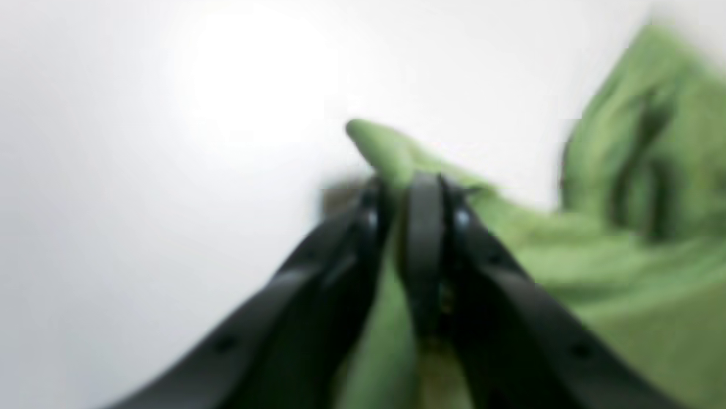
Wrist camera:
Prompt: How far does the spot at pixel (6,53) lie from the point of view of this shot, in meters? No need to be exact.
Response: 0.11 meters.

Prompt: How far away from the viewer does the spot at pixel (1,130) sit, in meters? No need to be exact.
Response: 0.10 meters.

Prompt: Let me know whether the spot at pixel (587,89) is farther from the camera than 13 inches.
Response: No.

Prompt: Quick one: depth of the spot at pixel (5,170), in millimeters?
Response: 103 millimeters.

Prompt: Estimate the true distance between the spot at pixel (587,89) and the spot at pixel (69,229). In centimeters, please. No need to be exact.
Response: 22 centimeters.

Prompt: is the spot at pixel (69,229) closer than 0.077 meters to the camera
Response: No.

